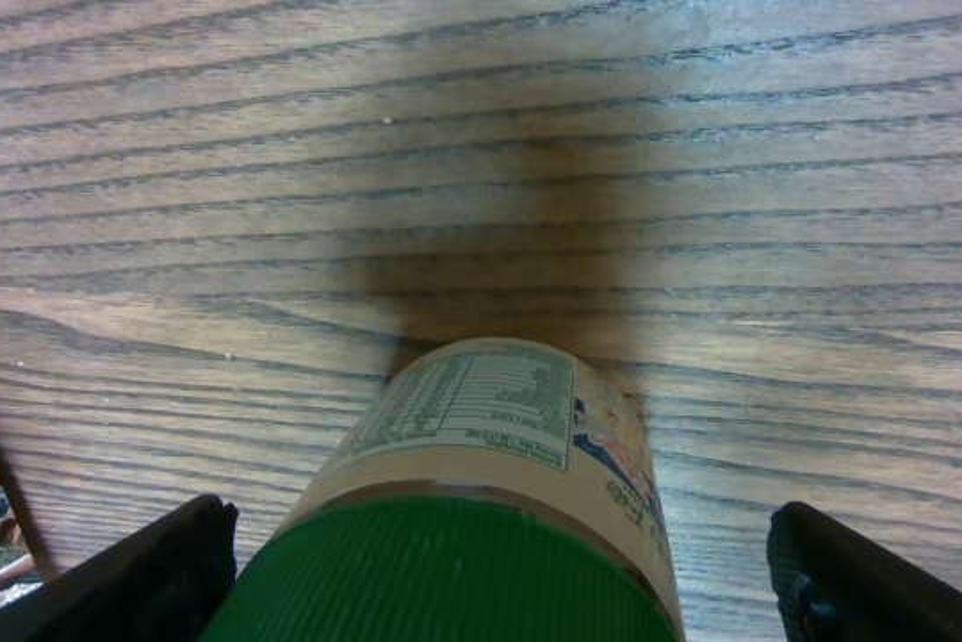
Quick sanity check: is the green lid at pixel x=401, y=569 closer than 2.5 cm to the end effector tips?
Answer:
no
